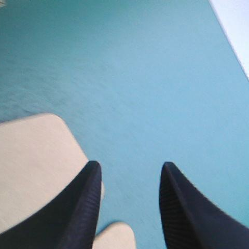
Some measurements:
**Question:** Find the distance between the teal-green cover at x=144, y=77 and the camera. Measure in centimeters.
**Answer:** 33.5 cm.

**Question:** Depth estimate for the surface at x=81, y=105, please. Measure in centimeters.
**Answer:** 29.7 cm.

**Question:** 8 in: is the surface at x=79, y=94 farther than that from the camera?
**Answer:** Yep.

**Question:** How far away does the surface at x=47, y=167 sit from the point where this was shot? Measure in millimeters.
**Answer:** 275 mm.

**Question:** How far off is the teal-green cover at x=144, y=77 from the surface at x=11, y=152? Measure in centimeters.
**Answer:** 18.1 cm.

